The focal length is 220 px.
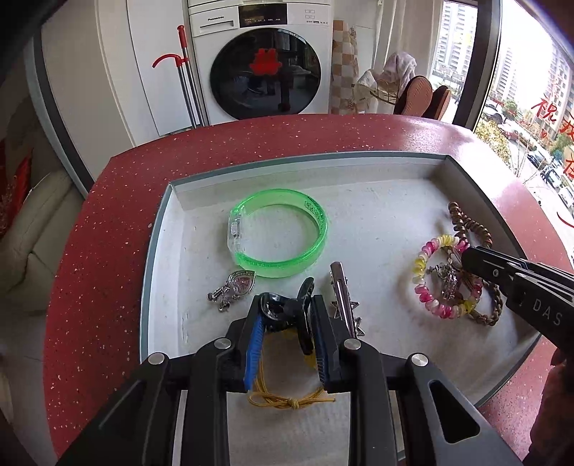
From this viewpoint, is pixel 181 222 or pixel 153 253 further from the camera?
pixel 181 222

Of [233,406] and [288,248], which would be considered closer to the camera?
[233,406]

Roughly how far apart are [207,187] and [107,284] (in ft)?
0.426

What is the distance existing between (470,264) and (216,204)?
0.216 meters

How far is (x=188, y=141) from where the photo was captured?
27.8 cm

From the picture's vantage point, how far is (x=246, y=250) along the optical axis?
0.527 feet

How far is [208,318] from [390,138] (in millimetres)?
316

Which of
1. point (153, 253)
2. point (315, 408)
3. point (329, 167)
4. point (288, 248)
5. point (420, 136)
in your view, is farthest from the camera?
point (420, 136)

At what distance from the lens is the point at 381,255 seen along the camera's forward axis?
0.155m

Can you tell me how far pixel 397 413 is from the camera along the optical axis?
9.1cm

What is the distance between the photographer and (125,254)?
0.166 meters

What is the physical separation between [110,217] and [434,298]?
33.0 cm

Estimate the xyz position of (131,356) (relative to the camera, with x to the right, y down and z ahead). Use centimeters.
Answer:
(-11.5, 8.1, 11.5)

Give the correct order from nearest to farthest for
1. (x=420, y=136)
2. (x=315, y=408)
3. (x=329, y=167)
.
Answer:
1. (x=315, y=408)
2. (x=329, y=167)
3. (x=420, y=136)

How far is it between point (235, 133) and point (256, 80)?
75.6 cm

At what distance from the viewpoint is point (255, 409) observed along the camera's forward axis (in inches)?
3.91

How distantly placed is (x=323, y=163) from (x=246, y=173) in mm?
66

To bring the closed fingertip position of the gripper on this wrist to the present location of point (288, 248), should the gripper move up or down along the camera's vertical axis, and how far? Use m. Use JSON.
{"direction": "up", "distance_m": 0.032}

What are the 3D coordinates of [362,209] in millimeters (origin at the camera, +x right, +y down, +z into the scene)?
(63, -31, 181)

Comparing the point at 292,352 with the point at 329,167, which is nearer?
the point at 292,352

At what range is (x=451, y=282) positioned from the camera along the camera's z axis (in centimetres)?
12.8

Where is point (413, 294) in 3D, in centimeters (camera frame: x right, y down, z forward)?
(8.7, 3.5, 13.5)

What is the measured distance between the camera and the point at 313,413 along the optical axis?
9.7 centimetres

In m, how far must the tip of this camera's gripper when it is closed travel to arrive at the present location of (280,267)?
0.022

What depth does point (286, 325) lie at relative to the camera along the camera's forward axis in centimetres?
11.4

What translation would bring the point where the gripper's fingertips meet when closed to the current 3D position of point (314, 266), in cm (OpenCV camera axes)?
(1.7, -2.0, 2.0)

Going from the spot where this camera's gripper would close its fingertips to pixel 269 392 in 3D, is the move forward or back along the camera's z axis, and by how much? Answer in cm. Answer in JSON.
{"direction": "back", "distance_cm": 2.5}
